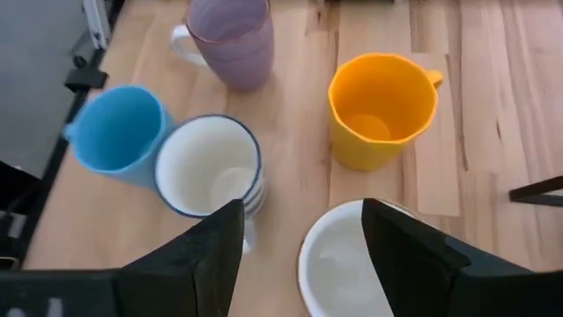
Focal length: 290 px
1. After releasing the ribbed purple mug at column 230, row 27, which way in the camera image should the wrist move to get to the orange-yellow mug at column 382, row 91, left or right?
right
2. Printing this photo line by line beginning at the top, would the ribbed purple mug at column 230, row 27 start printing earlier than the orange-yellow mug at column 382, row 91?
yes
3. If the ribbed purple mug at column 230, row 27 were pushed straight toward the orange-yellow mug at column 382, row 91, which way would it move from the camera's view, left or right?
right
